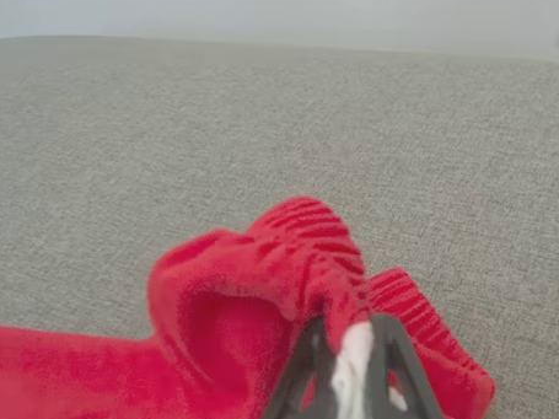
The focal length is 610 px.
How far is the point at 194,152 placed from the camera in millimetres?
291

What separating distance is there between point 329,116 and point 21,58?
0.280 metres

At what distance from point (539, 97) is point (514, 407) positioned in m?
0.169

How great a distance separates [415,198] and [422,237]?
0.022 meters

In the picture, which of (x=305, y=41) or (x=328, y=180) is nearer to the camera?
(x=328, y=180)

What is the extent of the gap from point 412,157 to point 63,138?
7.46 inches

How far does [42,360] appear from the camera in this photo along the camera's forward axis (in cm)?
15.0

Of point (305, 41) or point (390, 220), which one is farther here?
point (305, 41)

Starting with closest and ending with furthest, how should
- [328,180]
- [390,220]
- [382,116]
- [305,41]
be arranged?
[390,220]
[328,180]
[382,116]
[305,41]

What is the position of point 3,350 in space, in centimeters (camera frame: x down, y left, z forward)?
(3.5, 6.7, 15.3)

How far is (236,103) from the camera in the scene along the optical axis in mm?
321

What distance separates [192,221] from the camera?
0.247 meters

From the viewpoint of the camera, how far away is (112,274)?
9.40 inches

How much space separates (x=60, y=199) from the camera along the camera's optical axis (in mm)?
289

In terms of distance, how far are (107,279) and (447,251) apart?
128 millimetres

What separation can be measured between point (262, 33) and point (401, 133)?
0.356m

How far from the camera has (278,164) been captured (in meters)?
0.267

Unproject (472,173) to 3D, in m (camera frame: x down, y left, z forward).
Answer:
(-0.014, -0.075, 0.230)

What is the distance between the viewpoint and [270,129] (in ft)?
0.954

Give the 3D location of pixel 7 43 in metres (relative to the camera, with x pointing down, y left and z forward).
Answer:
(-0.131, 0.216, 0.528)

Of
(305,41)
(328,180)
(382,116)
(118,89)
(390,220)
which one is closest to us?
(390,220)

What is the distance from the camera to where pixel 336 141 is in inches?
10.59
